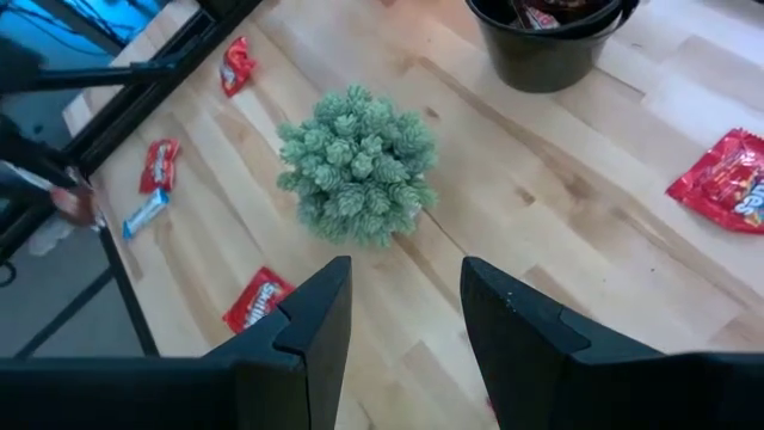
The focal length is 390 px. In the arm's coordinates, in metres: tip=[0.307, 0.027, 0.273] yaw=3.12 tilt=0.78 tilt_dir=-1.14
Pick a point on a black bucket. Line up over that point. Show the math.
Black bucket: at (542, 59)
Spot straight below the gripper: (514, 321)
Error right in the image ≈ 0.053 m
Error up in the image ≈ 0.218 m
Image right, in the arm's axes = (cos(yaw), sin(yaw)) = (cos(3.12), sin(3.12)) = (-1.000, 0.022)
Image up, in the arm's axes = (-sin(yaw), cos(yaw)) = (-0.022, -1.000)
Move = error right × image right + error up × image up = 0.053 × (-1.000, 0.022) + 0.218 × (-0.022, -1.000) = (-0.058, -0.217) m
Target = tip + move = (0.307, 0.027) + (-0.058, -0.217) = (0.249, -0.190) m
Distance to move = √((-0.058)² + (-0.217)²) = 0.225 m
Lined up to begin with (within 0.02 m)? 0.225 ≥ 0.02, so no
